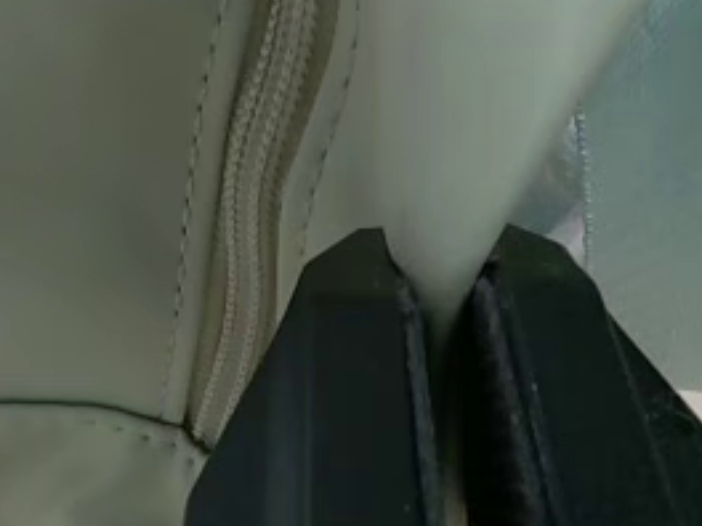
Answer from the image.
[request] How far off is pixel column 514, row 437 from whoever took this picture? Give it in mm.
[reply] 67 millimeters
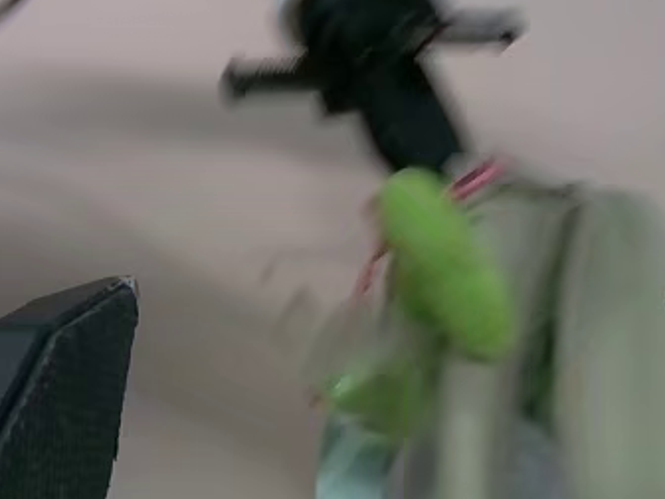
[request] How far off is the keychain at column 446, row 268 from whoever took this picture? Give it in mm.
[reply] 203 millimeters
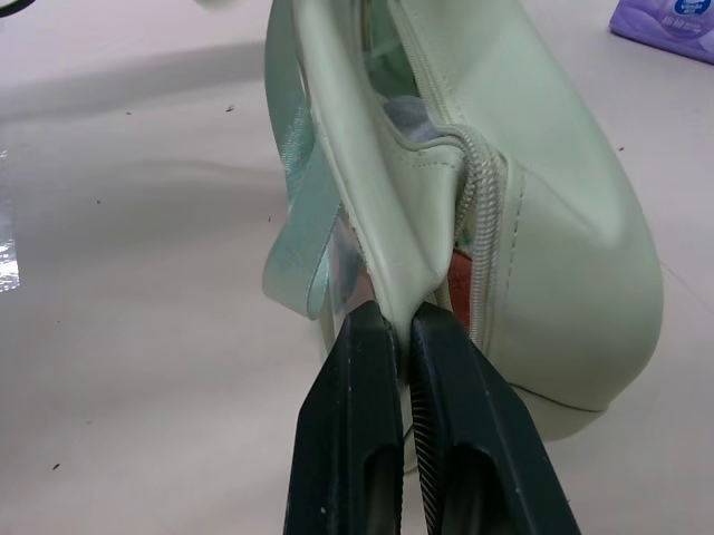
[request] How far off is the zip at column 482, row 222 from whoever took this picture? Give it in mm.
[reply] 97 millimeters
